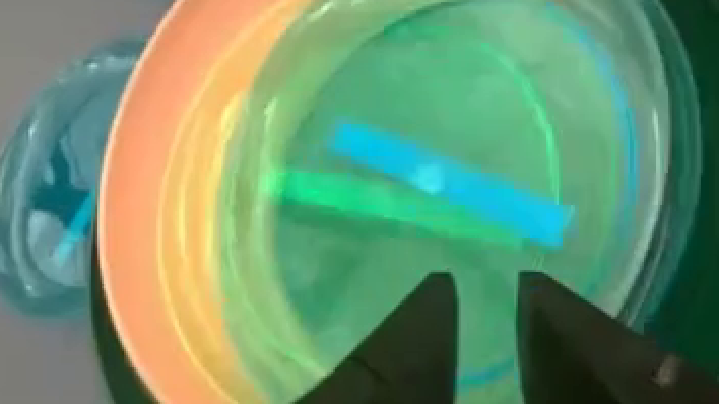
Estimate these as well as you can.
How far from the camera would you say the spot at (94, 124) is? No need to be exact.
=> The spot at (94, 124) sits about 390 millimeters away.
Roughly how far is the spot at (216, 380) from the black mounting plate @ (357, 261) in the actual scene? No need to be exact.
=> I don't see any black mounting plate in this image.
